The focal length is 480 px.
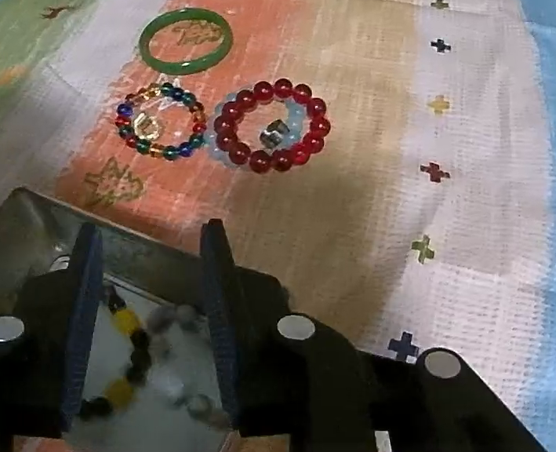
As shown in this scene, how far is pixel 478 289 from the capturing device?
0.814 ft

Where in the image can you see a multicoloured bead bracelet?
(161,121)

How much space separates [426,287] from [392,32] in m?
0.205

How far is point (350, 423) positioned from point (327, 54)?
31.4 centimetres

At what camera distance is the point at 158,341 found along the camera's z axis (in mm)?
232

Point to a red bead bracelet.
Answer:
(270, 125)

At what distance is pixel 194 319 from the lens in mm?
236

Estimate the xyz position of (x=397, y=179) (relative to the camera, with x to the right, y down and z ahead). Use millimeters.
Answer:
(73, -25, 286)

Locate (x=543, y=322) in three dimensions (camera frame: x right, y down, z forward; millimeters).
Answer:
(150, 60, 237)

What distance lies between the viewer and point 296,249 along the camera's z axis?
0.267 m

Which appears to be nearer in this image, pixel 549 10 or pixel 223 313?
pixel 223 313

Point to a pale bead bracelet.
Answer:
[184, 388]

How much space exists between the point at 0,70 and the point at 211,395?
310mm

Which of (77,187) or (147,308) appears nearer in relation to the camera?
(147,308)

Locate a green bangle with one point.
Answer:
[184,40]

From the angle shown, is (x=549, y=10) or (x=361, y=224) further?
(x=549, y=10)

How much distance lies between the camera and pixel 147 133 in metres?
0.305

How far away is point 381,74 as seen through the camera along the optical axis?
329mm

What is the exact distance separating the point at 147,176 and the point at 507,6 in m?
0.334

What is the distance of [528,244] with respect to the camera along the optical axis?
0.855 feet

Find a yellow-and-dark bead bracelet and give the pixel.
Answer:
[118, 356]

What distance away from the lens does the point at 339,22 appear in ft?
1.172
